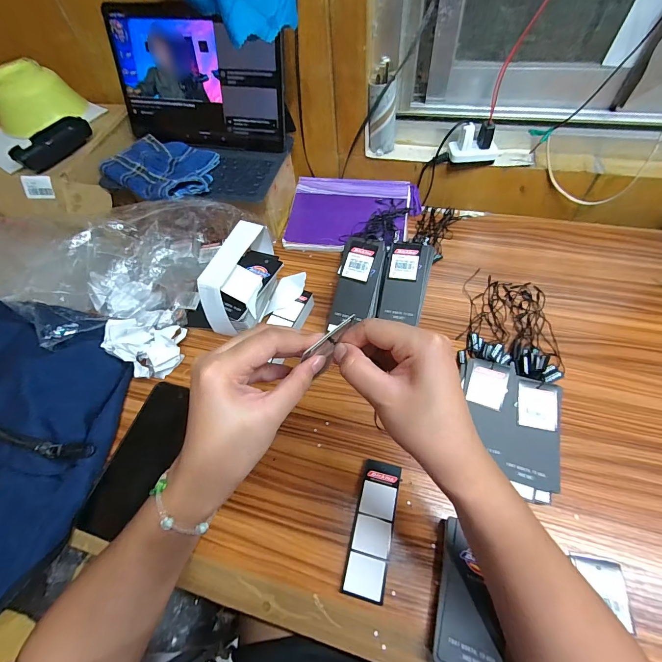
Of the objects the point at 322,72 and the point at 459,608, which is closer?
the point at 459,608

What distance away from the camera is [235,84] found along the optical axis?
48.8 cm

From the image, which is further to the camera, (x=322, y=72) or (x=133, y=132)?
(x=133, y=132)

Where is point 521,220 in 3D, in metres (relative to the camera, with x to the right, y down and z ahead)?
(0.320, -0.184, 0.560)

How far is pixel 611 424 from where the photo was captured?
1.228 ft

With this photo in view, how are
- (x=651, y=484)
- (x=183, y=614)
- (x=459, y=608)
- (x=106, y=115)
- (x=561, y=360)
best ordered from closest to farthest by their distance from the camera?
(x=459, y=608), (x=651, y=484), (x=561, y=360), (x=183, y=614), (x=106, y=115)

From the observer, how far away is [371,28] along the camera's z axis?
0.472 meters

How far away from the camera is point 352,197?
60.0cm

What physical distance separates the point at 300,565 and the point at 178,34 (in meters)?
0.682

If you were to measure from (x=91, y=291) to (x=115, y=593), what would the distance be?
38.7cm

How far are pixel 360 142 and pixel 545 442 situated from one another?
0.505 m

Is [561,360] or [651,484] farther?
[561,360]

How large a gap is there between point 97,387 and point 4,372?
4.06 inches

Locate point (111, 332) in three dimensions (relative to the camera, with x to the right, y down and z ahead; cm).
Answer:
(-27.0, 0.2, 41.3)

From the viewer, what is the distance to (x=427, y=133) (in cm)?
57.4

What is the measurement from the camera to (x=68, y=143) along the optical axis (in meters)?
0.516

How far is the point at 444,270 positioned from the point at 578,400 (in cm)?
24.3

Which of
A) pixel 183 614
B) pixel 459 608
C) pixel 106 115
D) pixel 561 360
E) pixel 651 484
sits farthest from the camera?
pixel 106 115

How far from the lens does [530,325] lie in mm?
451

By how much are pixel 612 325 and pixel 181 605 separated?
0.709 metres

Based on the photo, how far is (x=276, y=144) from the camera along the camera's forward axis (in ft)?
1.693

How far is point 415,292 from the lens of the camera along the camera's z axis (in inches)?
17.09

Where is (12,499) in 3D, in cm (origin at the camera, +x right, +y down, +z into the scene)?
(-33.1, 17.6, 34.8)
